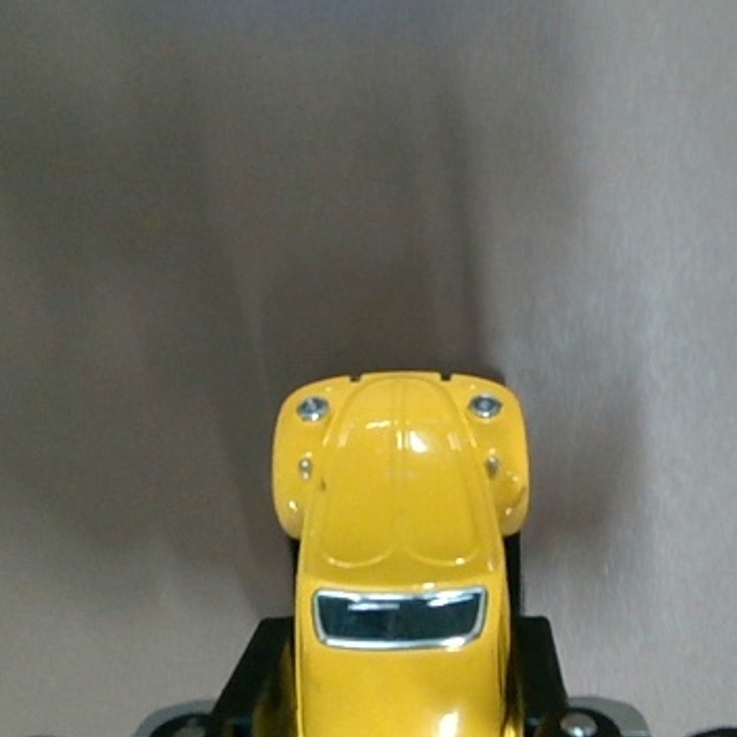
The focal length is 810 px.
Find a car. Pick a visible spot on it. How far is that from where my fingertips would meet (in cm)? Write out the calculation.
Where the fingertips would meet: pixel (406, 654), depth ~ 16.4 cm
Car: pixel (400, 608), depth ~ 12.6 cm
Ahead = object depth - fingertip depth = 12.6 - 16.4 = -3.8 cm
Right of the fingertips ~ 0.2 cm
Down from the fingertips ~ -2.1 cm
Total distance = sqrt(ahead**2 + right**2 + down**2) = sqrt((-3.8)**2 + 0.2**2 + (-2.1)**2) = 4.3 cm
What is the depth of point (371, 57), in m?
0.15
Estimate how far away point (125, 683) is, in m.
0.17
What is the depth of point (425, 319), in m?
0.16
